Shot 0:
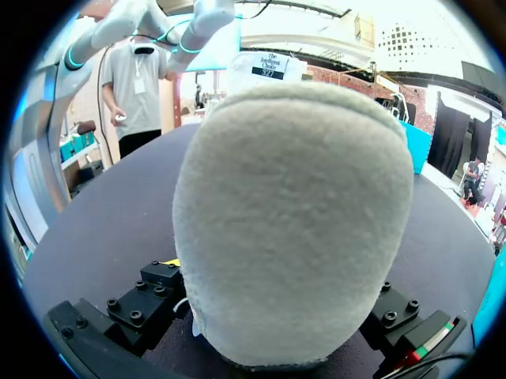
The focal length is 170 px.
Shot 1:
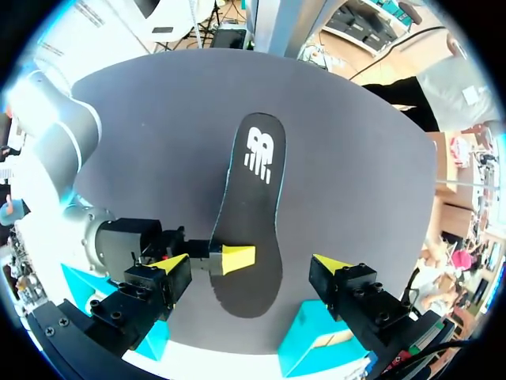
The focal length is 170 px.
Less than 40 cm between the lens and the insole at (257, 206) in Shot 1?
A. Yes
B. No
A.

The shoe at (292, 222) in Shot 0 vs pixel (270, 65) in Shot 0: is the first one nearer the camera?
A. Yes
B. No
A.

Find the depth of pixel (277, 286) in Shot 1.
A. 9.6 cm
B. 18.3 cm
B.

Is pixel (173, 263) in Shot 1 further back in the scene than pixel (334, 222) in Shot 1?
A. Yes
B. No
B.

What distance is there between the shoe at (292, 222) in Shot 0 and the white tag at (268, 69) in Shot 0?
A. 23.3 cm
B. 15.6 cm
B.

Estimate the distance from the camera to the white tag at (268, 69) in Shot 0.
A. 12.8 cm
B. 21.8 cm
A.

